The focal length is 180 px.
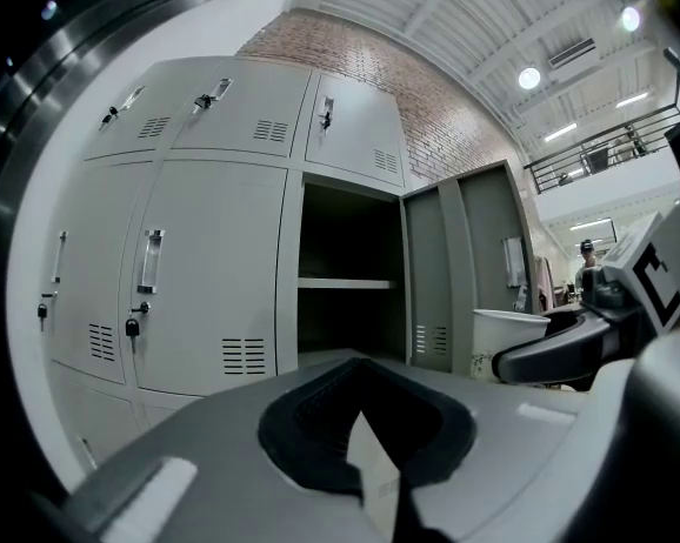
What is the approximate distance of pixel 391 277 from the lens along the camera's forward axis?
46.9 centimetres

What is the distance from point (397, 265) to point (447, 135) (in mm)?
1766

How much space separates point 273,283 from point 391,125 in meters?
0.56

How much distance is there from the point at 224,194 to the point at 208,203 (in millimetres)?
31

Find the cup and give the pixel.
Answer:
[508,339]

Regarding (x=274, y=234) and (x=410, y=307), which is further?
(x=410, y=307)

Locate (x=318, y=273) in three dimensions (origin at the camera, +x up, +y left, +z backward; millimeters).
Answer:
(-7, 89, -719)

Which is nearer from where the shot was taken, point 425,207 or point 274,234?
point 274,234

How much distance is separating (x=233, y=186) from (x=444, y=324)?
0.48 metres

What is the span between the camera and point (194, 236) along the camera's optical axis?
251 mm

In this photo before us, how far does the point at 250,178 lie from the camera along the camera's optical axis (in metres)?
0.29

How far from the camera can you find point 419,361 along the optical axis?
0.35 metres

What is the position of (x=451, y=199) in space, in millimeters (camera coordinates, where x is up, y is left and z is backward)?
(152, -229, -313)

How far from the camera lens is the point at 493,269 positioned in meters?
0.26

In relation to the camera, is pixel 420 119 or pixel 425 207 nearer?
pixel 425 207

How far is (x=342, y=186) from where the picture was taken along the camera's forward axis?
0.37 meters

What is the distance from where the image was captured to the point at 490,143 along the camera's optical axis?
1.71m

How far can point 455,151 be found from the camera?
50.37 inches
